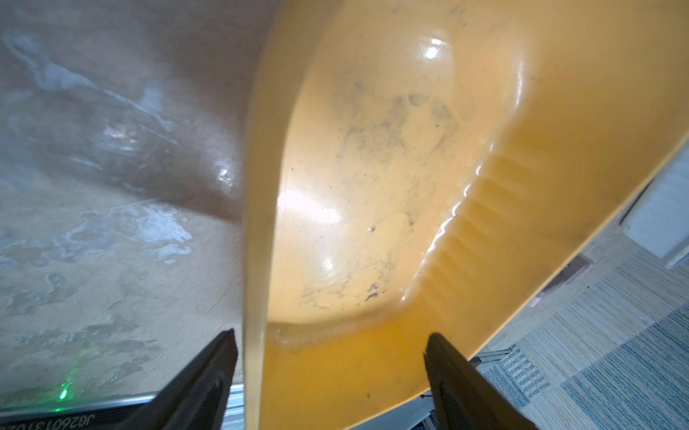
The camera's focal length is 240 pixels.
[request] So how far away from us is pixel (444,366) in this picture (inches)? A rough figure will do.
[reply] Roughly 3 inches.
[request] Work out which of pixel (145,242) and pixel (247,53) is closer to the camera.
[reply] Pixel (247,53).
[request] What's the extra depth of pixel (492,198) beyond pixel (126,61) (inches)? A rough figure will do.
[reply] Roughly 3 inches.
